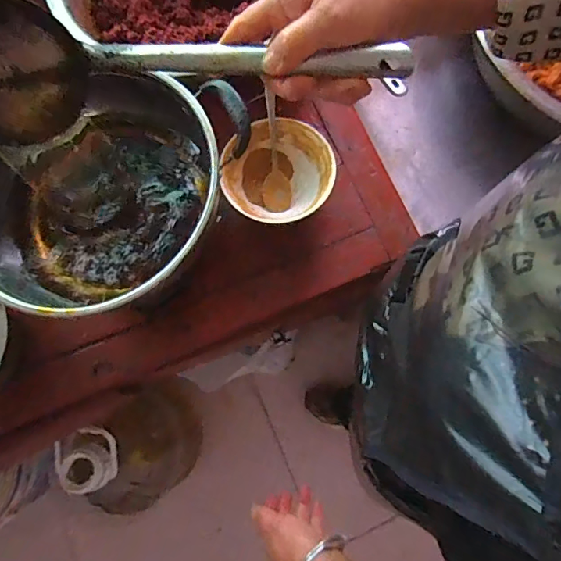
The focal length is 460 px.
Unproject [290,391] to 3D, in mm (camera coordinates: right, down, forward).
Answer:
(30, 317, 1371)

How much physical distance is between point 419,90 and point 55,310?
770mm

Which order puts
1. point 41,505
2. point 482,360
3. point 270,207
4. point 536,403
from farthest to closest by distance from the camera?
point 41,505
point 270,207
point 482,360
point 536,403

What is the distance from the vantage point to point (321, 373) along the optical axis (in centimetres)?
136.5

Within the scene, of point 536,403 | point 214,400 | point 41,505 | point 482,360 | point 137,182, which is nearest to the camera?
point 536,403

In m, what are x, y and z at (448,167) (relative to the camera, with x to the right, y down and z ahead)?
(0.314, -0.213, 0.833)

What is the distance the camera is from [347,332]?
1356mm

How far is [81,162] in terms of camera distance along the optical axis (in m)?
0.47

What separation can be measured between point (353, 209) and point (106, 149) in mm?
301

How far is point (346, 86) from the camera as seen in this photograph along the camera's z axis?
29.8cm

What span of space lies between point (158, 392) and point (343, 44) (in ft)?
3.78

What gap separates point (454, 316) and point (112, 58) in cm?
31.8

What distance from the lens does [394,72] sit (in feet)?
0.93

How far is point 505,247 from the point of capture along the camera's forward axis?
0.23 meters

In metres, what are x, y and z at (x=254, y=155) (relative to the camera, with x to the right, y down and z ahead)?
(-0.034, -0.163, 0.579)

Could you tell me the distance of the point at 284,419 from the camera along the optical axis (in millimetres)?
1368

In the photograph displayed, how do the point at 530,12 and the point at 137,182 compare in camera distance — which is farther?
the point at 137,182

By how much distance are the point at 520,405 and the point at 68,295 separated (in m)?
0.43

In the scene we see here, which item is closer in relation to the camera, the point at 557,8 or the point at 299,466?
the point at 557,8

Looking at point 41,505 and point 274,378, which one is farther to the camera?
point 41,505

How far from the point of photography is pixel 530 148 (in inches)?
32.31

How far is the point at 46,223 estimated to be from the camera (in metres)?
0.49

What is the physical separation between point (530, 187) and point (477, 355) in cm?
9.1
